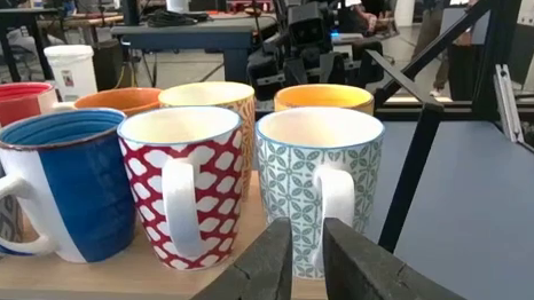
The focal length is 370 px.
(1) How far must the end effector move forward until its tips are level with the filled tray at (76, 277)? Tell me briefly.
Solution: About 0.137 metres along the axis.
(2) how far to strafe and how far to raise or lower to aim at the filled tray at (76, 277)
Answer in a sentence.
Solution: The move is 0.160 metres left and 0.118 metres down.
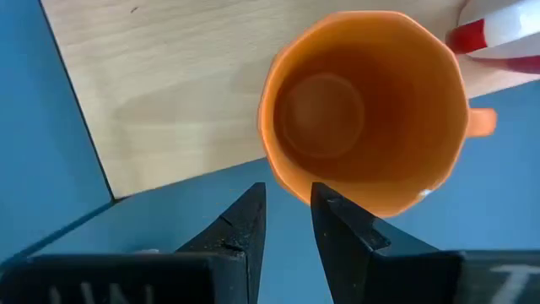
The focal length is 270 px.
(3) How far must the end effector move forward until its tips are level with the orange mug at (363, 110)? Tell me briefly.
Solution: About 0.106 metres along the axis.
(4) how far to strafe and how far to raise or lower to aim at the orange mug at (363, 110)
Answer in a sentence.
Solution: The move is 0.060 metres right and 0.014 metres up.
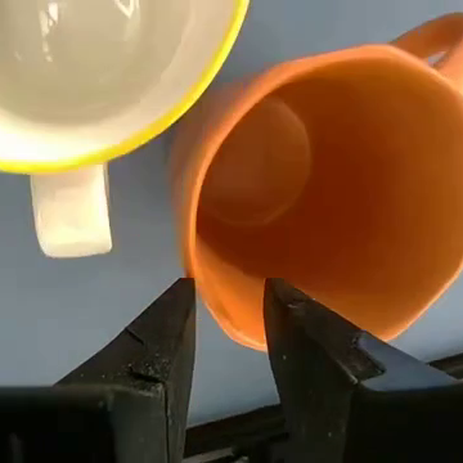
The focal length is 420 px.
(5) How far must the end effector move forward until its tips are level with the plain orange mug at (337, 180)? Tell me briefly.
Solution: About 0.081 metres along the axis.
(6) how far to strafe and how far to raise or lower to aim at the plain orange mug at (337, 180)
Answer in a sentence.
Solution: The move is 0.049 metres right and 0.014 metres up.
